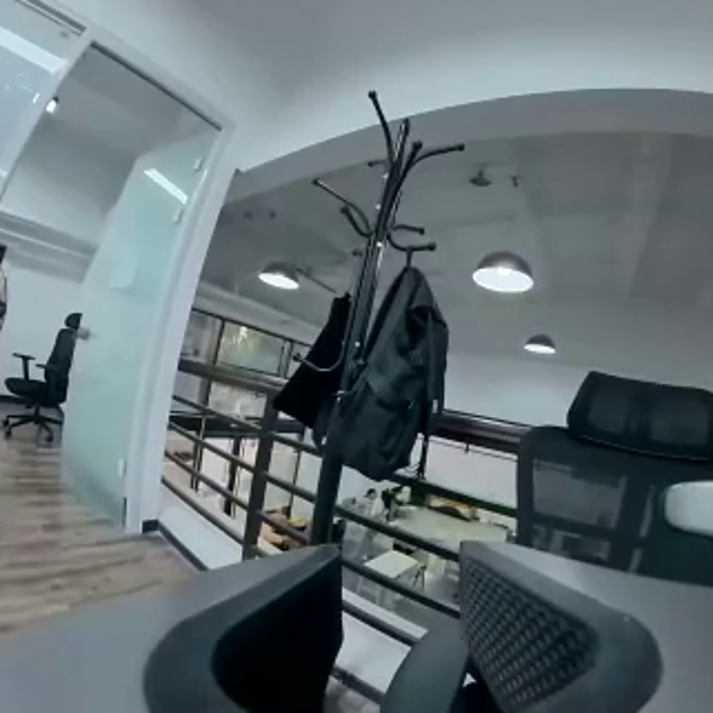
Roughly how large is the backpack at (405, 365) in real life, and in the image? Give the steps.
Actual size ≈ 36.3 cm
Edge pixels: (361, 471), (434, 299)
Size in pixels = √((434 - 361)² + (471 - 299)²) = 187 px
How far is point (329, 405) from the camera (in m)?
0.598
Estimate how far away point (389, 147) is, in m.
0.724
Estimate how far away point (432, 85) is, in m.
1.109
